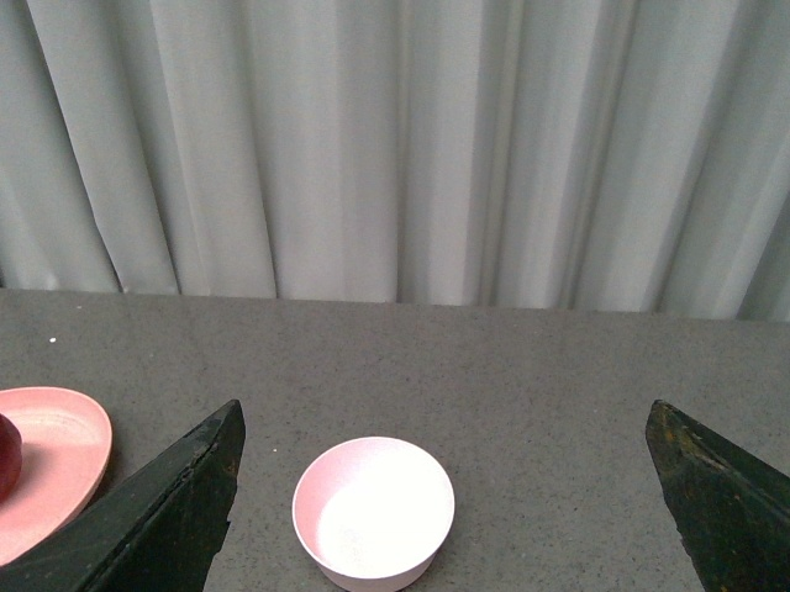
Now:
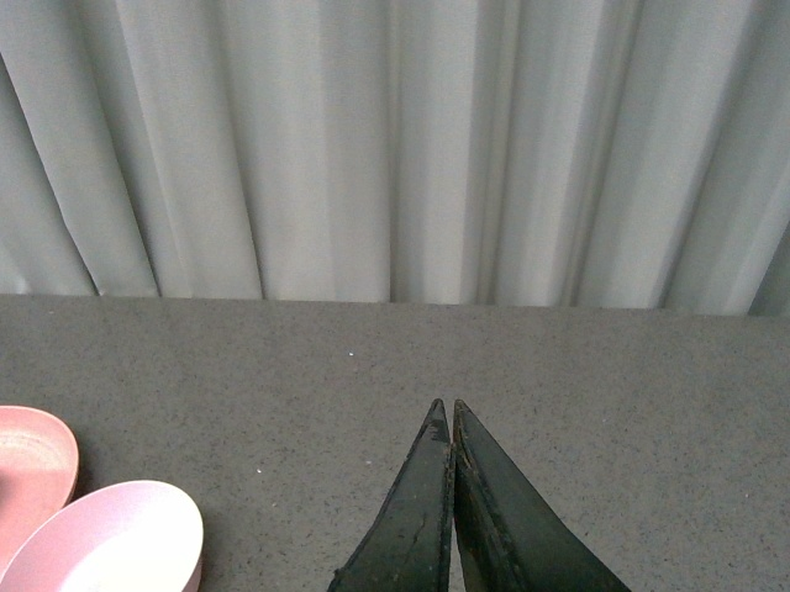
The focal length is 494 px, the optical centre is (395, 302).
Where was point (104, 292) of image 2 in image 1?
[128, 289]
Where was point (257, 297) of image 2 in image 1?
[271, 296]
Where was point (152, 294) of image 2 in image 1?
[173, 291]
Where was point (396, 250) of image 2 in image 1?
[403, 254]
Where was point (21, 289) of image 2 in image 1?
[51, 285]
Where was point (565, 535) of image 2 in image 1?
on the gripper
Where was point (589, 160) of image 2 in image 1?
[584, 171]
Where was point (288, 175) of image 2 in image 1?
[304, 181]
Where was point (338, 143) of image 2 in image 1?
[351, 152]
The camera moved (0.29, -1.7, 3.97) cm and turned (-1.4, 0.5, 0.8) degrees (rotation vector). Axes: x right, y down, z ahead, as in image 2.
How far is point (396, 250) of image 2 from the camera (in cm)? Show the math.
Match in image 1: (403, 254)
Lens distortion: small
With the camera's turn undone = (403, 254) rotated by (1.4, -0.5, -0.8) degrees = (398, 242)
Disparity in y = 242 - 250 = -8 px, too small to triangulate
Depth by eye: about 65.3 cm
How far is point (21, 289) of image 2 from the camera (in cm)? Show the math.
Match in image 1: (51, 285)
Lens distortion: small
With the camera's turn undone = (51, 285) rotated by (1.4, -0.5, -0.8) degrees = (44, 278)
Disparity in x = 44 - 21 = 23 px
Pixels from centre = 44 - 395 = -351 px
Depth = (focal length * move right - pixels from centre * move ahead) / disparity = (494 * 0.29 - (-351) * 3.97) / 23 = (143.26 - (-1393.47)) / 23 = 1536.73 / 23 = 66.8 cm
